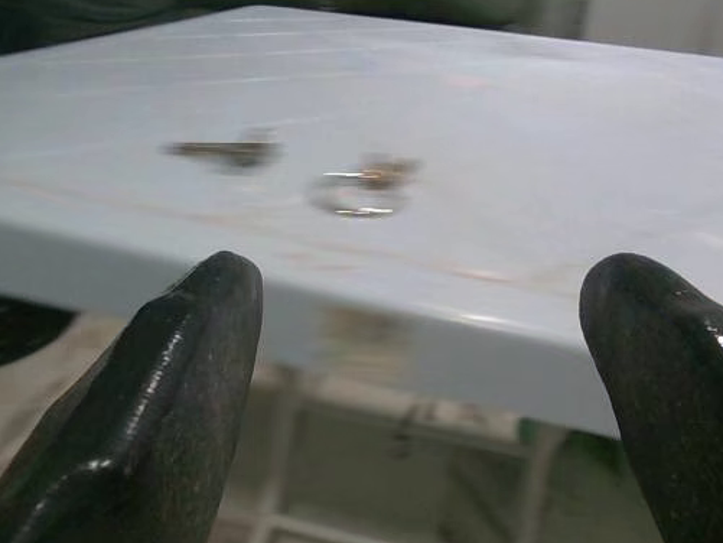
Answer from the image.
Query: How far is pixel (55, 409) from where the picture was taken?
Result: 63 millimeters.
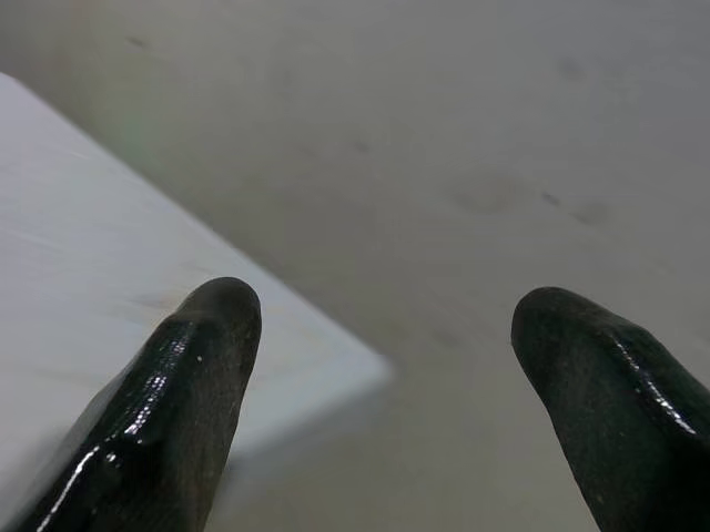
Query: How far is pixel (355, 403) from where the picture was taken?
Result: 251 millimeters.
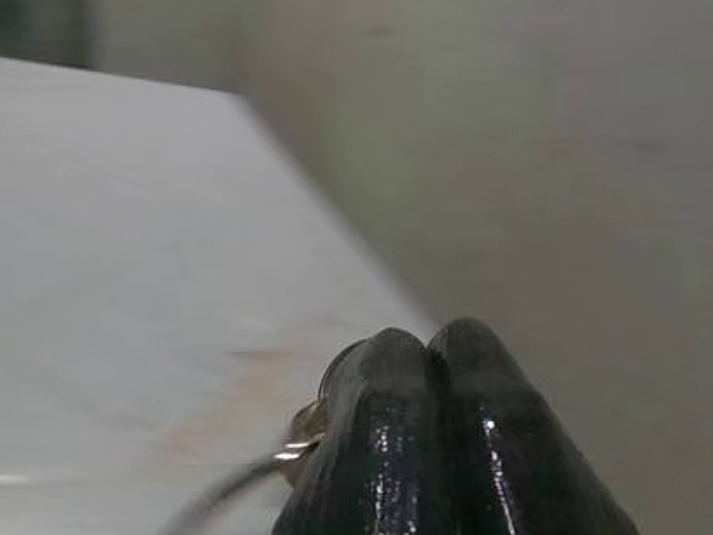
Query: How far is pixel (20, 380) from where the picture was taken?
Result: 296 millimeters.
